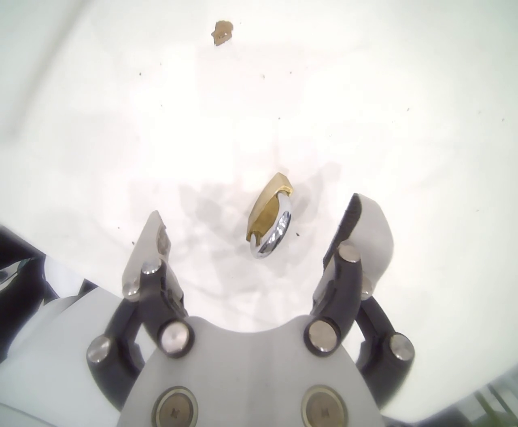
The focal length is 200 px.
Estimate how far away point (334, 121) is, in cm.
13.0
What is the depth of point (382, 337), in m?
0.07
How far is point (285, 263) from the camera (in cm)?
17.1
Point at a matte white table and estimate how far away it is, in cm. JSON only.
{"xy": [364, 100], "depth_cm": 12.5}
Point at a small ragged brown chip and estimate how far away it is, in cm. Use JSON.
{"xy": [223, 32], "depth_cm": 11.2}
